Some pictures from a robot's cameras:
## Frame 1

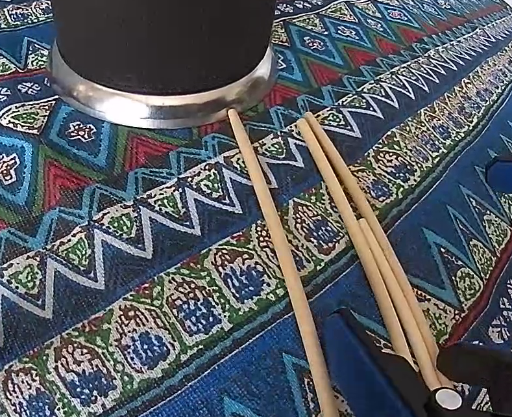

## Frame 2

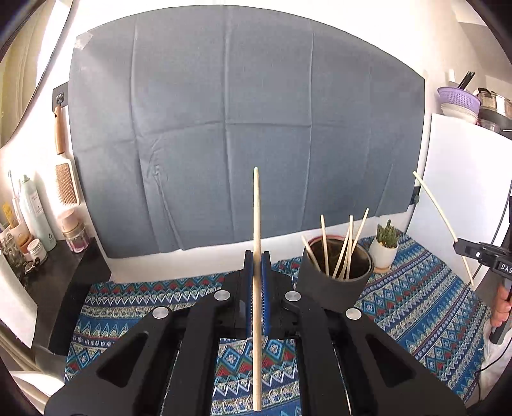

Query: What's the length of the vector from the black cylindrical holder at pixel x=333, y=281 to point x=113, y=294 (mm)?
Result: about 445 millimeters
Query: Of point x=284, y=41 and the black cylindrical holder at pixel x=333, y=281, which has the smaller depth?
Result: the black cylindrical holder at pixel x=333, y=281
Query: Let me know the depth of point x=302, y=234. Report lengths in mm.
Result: about 580 millimeters
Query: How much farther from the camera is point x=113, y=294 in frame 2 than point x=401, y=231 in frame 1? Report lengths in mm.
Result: 181 millimeters
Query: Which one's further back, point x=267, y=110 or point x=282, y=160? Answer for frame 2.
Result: point x=282, y=160
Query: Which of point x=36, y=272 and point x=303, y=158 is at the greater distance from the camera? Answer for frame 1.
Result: point x=303, y=158
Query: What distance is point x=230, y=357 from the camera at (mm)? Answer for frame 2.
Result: about 254 millimeters
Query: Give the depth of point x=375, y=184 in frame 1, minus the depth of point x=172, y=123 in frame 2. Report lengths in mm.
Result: -191 millimeters
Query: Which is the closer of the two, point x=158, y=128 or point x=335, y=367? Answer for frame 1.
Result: point x=335, y=367
